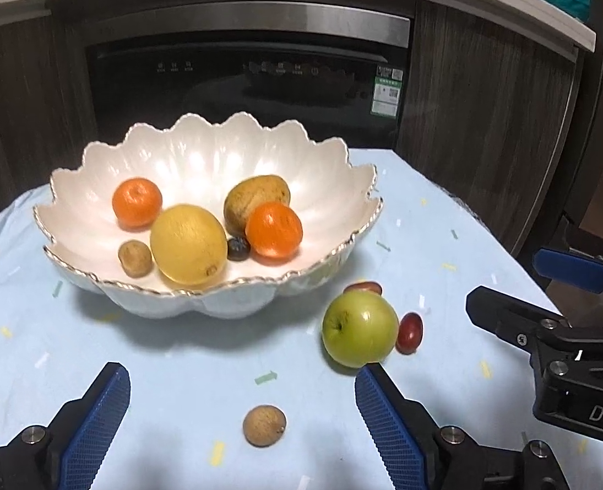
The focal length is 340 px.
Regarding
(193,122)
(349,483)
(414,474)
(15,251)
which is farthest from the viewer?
(193,122)

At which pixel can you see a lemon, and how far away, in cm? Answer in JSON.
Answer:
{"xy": [187, 245], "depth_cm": 21.0}

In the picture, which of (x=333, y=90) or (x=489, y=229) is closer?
(x=333, y=90)

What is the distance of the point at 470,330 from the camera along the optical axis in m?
0.241

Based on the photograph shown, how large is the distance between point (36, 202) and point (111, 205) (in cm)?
13.6

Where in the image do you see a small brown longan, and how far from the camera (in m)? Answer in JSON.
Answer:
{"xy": [264, 425], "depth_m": 0.154}

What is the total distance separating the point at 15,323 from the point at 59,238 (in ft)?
0.259

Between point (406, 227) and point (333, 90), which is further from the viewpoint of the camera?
point (333, 90)

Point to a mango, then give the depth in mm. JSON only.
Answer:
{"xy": [255, 197], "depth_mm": 287}

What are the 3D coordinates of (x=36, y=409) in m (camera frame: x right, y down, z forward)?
(-0.160, 0.100, 0.141)

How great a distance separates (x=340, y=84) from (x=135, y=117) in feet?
1.289

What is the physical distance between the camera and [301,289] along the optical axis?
212 mm

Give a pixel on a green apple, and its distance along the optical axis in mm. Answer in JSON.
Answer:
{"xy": [359, 329], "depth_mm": 189}

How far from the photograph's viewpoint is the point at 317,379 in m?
0.199

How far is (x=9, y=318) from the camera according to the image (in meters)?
0.185

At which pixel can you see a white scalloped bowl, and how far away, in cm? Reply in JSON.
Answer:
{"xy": [191, 161], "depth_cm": 35.8}

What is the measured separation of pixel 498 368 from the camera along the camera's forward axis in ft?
0.698

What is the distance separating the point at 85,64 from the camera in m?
0.503

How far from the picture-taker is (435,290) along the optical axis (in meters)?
0.274

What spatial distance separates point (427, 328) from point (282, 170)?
8.69 inches

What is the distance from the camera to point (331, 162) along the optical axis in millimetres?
333

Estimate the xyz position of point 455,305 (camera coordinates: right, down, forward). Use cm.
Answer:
(13.2, 4.7, 26.1)

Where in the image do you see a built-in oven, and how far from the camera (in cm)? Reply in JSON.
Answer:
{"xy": [246, 78], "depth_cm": 51.8}
